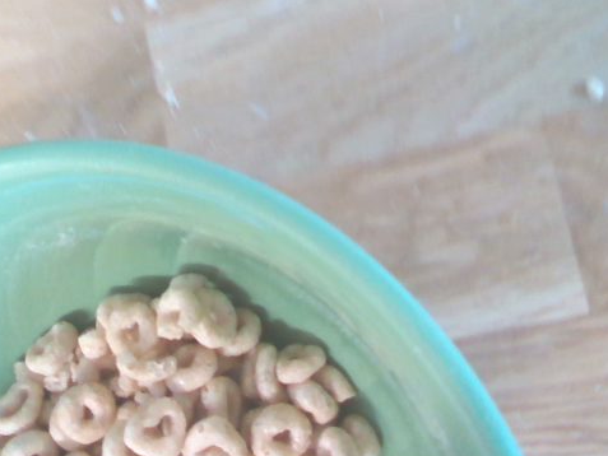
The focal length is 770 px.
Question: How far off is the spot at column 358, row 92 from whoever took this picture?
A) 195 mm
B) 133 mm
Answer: A

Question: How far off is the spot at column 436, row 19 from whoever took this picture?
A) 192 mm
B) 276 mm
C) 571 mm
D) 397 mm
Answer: A

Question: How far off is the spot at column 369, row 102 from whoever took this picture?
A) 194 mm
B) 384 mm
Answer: A

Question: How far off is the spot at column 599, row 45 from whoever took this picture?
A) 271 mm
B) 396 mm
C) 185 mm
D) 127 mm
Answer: C

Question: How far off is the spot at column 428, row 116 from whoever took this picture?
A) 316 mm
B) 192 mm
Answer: B

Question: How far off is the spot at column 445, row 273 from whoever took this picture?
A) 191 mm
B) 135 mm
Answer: A

